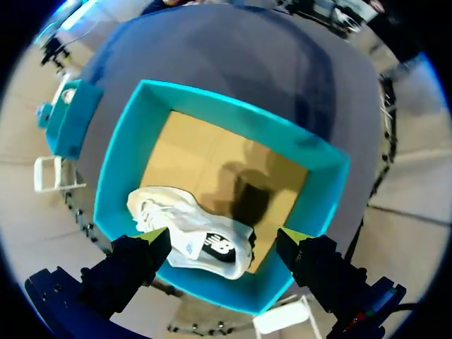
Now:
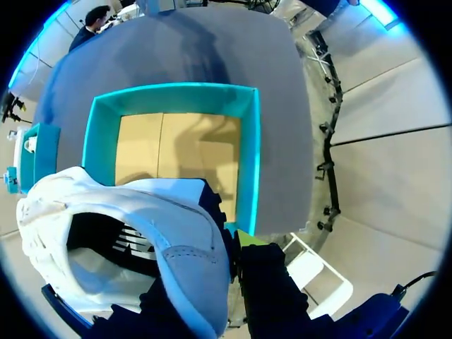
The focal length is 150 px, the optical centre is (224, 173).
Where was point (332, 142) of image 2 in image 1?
[370, 203]
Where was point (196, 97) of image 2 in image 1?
[271, 131]
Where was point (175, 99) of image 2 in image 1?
[243, 121]
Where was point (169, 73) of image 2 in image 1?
[241, 78]
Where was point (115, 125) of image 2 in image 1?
[161, 117]
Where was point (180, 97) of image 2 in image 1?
[251, 122]
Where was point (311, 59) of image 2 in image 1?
[377, 107]
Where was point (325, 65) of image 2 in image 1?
[388, 118]
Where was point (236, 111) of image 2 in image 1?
[309, 162]
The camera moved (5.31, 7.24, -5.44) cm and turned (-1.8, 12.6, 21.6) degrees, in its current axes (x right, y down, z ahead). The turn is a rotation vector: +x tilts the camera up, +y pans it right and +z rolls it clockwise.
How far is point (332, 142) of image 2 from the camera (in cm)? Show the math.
Match in image 1: (370, 203)
Lens distortion: too large to triangulate
Depth by eye ≈ 109.7 cm
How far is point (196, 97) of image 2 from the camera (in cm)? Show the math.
Match in image 1: (271, 131)
Lens distortion: too large to triangulate
Depth by eye ≈ 28.6 cm
